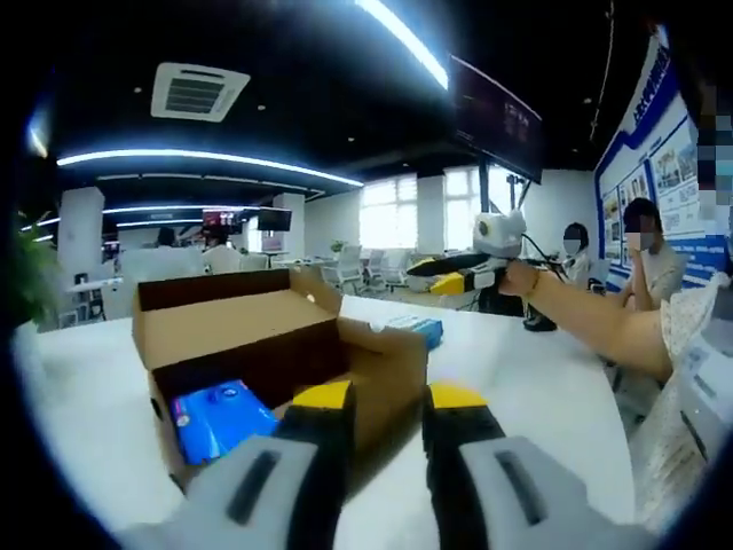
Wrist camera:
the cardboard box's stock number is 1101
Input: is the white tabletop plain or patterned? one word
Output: plain
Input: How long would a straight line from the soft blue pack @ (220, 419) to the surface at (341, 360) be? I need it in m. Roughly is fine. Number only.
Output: 0.24
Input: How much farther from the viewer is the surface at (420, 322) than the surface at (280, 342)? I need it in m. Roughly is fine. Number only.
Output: 0.16
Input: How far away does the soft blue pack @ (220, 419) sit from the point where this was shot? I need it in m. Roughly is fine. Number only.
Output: 0.14
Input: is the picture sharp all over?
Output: no, it's rather soft and blurry, especially the gripper jaws up close.
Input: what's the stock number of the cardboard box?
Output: the cardboard box's stock number is 1101.
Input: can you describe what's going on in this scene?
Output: a gripper with yellow-tipped jaws is over a white table, next to an open cardboard box with a blue pack inside. on the right someone's arm reaches out to another gripper with yellow and black jaws, and a couple of people are nearby. behind them is a big office with chairs, windows and strip lights.
